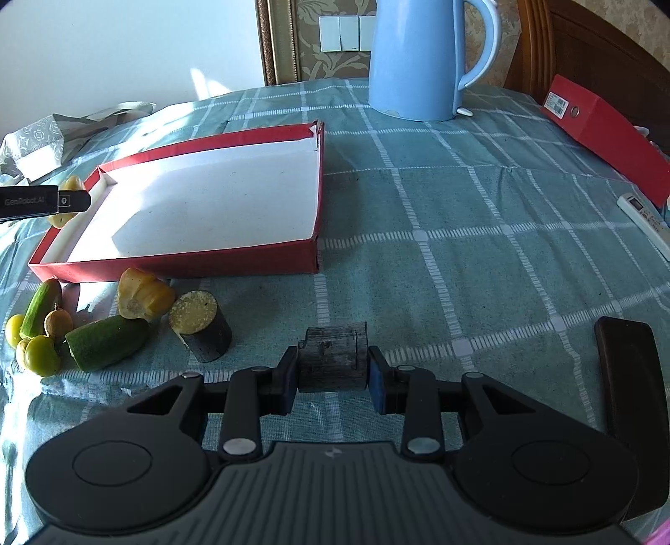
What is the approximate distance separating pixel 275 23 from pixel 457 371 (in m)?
0.70

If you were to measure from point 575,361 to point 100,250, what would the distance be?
442 mm

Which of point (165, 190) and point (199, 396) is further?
point (165, 190)

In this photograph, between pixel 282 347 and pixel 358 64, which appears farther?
pixel 358 64

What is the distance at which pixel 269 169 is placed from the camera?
0.32 m

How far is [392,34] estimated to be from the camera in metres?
0.34

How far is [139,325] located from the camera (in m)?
0.19

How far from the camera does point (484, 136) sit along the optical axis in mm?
389

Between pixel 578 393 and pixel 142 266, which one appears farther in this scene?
pixel 142 266

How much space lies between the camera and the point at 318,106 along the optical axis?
17.86 inches

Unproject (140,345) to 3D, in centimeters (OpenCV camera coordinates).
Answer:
(-13.8, 4.8, 19.2)

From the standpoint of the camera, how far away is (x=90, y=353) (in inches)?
6.64

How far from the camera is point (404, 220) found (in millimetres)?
270

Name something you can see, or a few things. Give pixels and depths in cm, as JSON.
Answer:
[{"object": "tablecloth", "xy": [461, 235], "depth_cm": 25.8}]

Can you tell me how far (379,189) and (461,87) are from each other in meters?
0.26

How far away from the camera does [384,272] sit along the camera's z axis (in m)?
0.23

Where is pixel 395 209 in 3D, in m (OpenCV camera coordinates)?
(0.058, -0.063, 0.279)

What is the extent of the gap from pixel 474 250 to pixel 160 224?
0.30 metres
